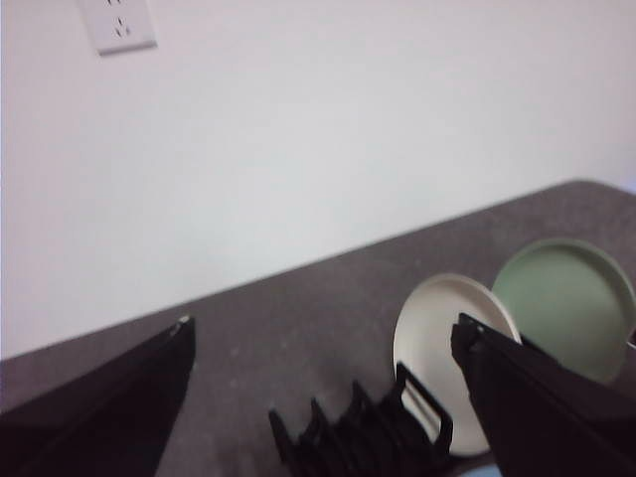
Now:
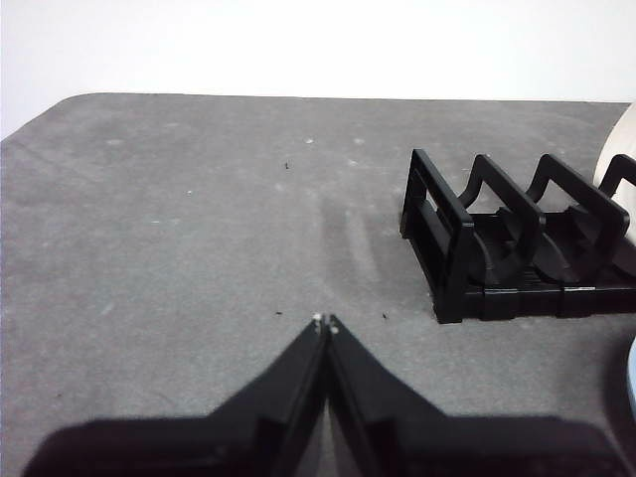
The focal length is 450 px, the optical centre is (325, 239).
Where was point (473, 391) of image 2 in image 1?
out of view
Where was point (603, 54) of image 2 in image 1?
[397, 202]
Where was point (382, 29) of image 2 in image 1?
[229, 238]
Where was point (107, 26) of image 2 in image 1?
out of view
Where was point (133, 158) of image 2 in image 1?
hidden
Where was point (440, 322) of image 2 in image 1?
out of view
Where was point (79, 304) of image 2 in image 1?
out of view
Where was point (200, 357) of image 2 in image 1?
out of view
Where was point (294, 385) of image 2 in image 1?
on the gripper
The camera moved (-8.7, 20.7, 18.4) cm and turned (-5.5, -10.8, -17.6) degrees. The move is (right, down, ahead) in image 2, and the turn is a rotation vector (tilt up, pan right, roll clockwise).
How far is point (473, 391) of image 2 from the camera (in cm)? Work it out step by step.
Same point in image 1: out of view, so can't triangulate
Depth ≈ 26.0 cm
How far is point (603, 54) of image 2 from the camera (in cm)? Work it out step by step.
Same point in image 1: (397, 202)
Lens distortion: small
Corrected for the turn = (397, 202) rotated by (5.5, 10.8, 17.6) degrees = (503, 194)
Parallax in y = 194 − 54 = 140 px
Pixels from centre = 194 − 239 = -45 px
Depth = (focal length × move down − pixels from centre × move ahead) / parallax = (450 × 20.7 − (-45) × 18.4) / 140 = (9315 − (-828)) / 140 = 10143 / 140 = 72.5 cm
